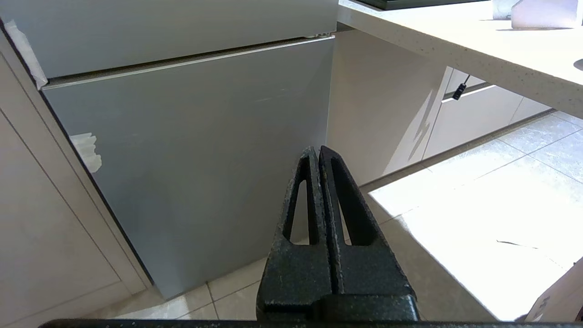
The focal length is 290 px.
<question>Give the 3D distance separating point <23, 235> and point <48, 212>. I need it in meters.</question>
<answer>~0.084 meters</answer>
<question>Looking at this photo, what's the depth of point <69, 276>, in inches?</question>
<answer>~33.7 inches</answer>
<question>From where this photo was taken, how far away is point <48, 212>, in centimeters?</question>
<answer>~71.8 centimeters</answer>
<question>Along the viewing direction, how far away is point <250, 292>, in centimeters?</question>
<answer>~112.2 centimeters</answer>
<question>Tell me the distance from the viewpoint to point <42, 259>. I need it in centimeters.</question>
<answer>~78.2 centimeters</answer>
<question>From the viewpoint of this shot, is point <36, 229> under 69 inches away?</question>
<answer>Yes</answer>
